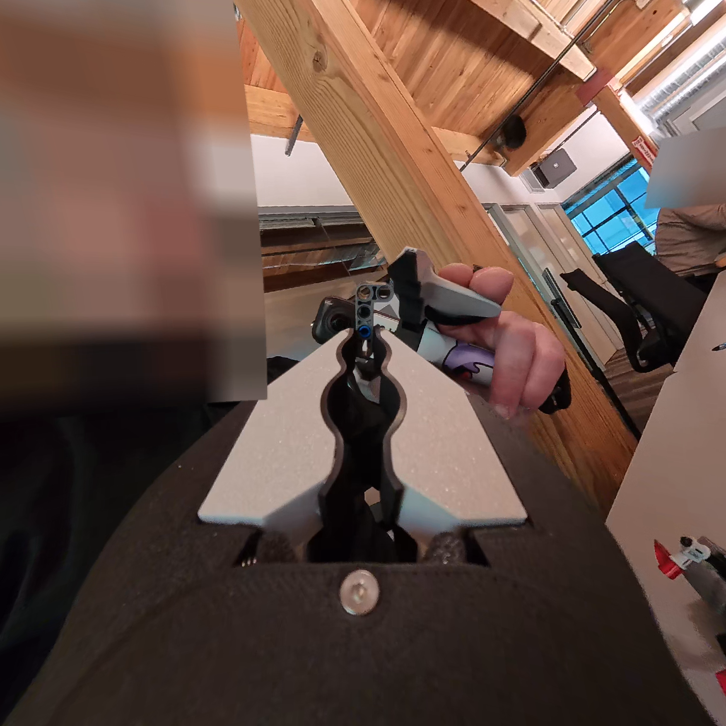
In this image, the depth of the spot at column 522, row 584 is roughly 2 inches.
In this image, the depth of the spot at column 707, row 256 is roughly 56 inches.
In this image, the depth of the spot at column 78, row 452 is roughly 10 inches.
